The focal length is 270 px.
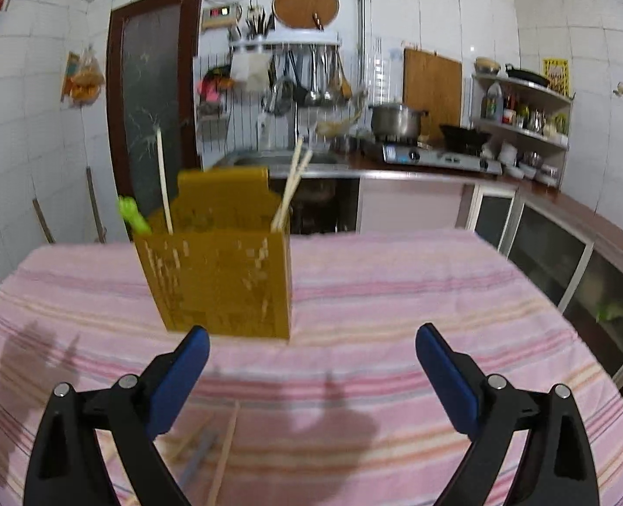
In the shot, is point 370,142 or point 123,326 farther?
point 370,142

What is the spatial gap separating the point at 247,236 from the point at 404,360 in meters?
0.195

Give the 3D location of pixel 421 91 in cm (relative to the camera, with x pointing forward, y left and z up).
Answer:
(131.7, -67.3, 98.2)

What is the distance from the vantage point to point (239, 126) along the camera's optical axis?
1357 millimetres

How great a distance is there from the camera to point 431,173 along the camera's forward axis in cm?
102.3

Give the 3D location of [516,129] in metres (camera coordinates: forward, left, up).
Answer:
(1.164, -1.275, 0.762)

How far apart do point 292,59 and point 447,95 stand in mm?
982

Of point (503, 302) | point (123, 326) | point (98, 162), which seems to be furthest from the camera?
point (98, 162)

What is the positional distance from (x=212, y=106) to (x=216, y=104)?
0.077 feet

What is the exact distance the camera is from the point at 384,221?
3.777 ft

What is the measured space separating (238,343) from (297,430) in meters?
0.116

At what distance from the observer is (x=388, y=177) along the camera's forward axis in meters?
1.001

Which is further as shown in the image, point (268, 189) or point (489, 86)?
point (489, 86)

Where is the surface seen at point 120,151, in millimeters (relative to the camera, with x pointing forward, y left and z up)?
(1321, 1233, 653)

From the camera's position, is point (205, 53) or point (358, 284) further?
point (205, 53)

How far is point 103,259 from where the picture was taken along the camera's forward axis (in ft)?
1.302

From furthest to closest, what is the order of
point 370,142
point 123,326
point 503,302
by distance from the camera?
1. point 370,142
2. point 503,302
3. point 123,326

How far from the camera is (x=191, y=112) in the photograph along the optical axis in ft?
4.211

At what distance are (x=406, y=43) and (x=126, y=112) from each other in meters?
1.780

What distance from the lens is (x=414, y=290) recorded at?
347 millimetres

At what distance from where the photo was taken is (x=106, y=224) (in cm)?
153.2

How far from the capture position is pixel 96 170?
52.41 inches

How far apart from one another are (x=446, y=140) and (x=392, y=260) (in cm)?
121.3
